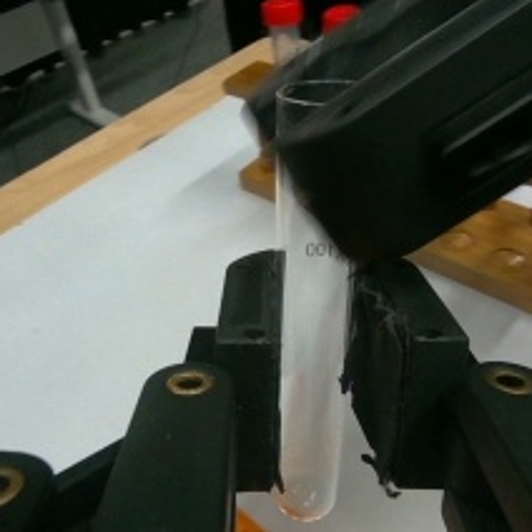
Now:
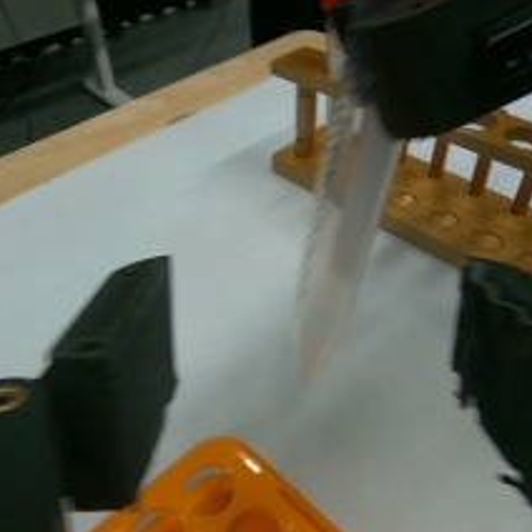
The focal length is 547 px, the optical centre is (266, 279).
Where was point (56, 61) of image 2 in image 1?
[41, 87]
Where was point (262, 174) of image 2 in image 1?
[232, 192]
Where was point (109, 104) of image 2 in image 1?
[96, 125]
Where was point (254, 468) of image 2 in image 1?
hidden
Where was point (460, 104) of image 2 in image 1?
moved
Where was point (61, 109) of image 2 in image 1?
[50, 134]
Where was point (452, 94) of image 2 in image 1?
moved
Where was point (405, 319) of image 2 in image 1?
hidden
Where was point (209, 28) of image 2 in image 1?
[189, 37]
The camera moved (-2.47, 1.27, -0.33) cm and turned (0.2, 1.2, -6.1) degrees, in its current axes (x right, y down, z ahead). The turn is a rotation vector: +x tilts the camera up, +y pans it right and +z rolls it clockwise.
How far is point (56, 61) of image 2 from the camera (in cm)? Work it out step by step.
Match in image 1: (41, 87)
Lens distortion: small
Corrected for the turn = (41, 87) rotated by (-0.2, -1.2, 6.1) degrees = (50, 64)
Parallax in x = 50 - 56 = -6 px, too small to triangulate
Depth by eye ~ 208.1 cm
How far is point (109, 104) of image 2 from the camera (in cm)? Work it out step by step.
Match in image 1: (96, 125)
Lens distortion: small
Corrected for the turn = (96, 125) rotated by (-0.2, -1.2, 6.1) degrees = (101, 108)
Parallax in x = 101 - 109 = -8 px, too small to triangulate
Depth by eye ~ 182.1 cm
